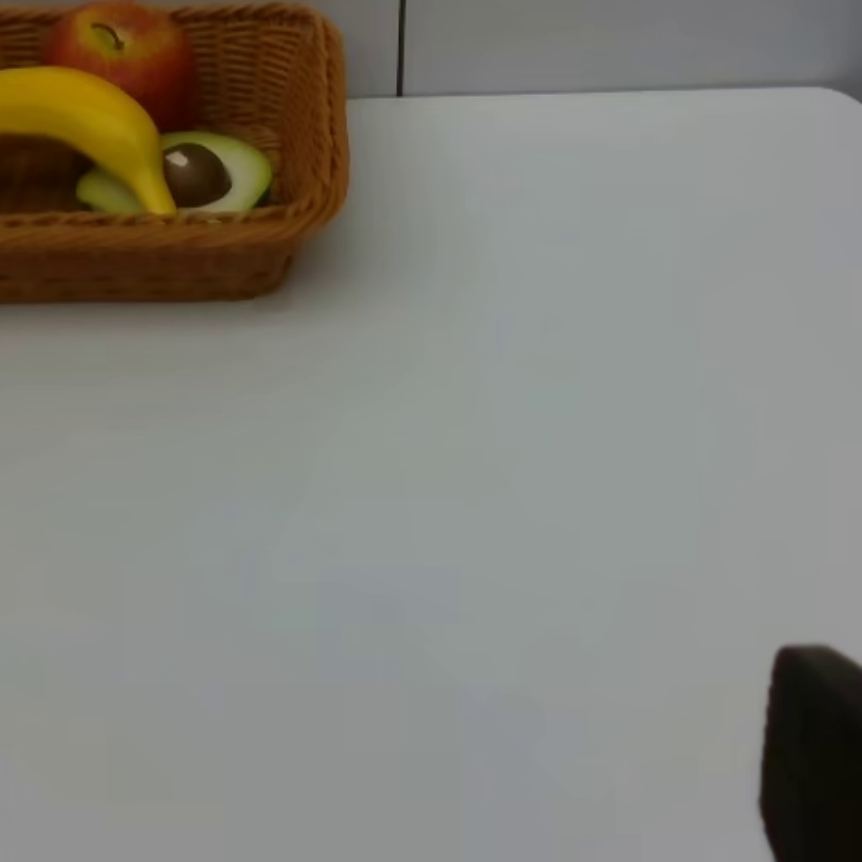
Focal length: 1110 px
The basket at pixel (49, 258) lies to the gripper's left.
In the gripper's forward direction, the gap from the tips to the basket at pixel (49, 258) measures 0.365m.
